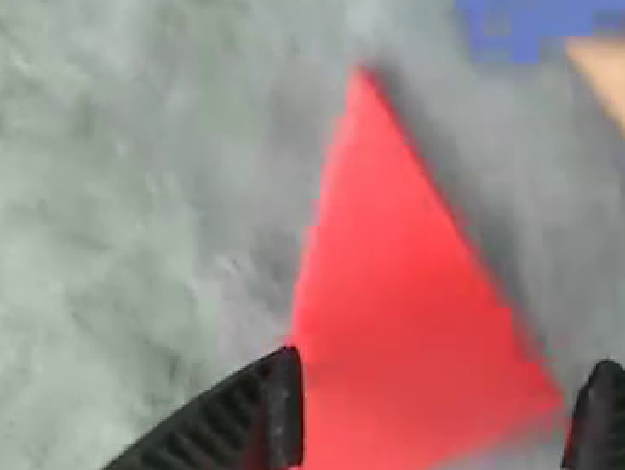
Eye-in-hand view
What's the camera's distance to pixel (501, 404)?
14.7 centimetres.

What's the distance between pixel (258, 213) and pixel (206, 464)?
4.6 centimetres.

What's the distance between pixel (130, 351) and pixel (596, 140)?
9.0 centimetres.

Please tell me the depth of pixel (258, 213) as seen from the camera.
13.1 centimetres.

